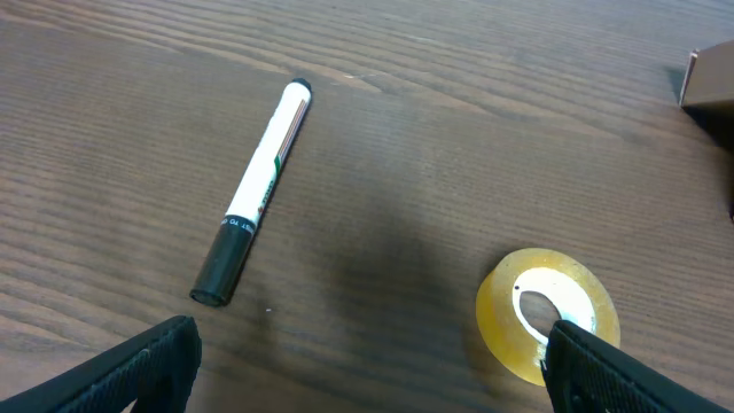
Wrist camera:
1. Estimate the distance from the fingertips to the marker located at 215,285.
Around 8.8 centimetres
